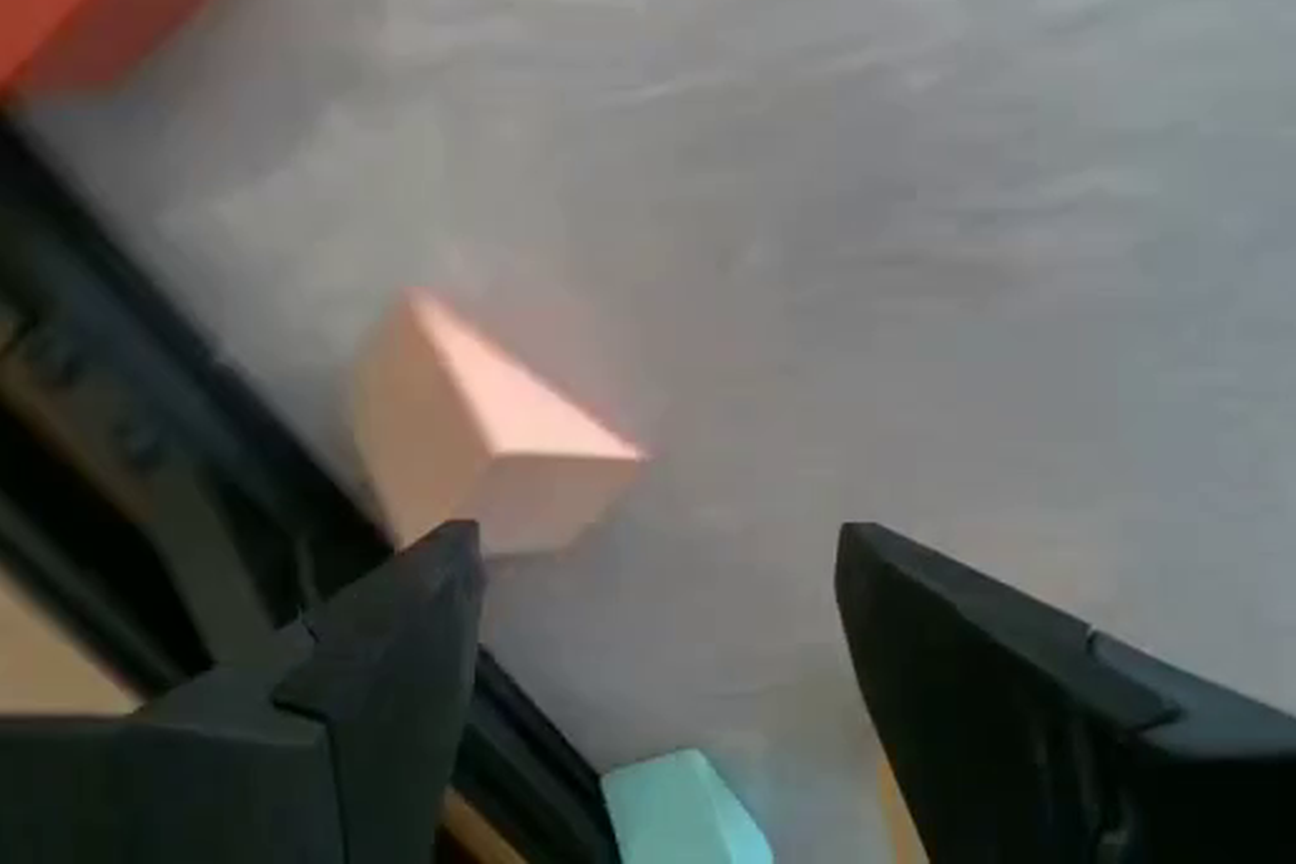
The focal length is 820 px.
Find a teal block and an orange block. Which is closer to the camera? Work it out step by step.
Teal block: pixel (681, 817), depth ~ 19.0 cm
Orange block: pixel (486, 450), depth ~ 13.5 cm
Compare the depths: 13.5 < 19.0
Closer: orange block
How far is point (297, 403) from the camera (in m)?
0.17
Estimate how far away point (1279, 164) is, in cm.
12.4
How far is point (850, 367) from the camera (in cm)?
15.1
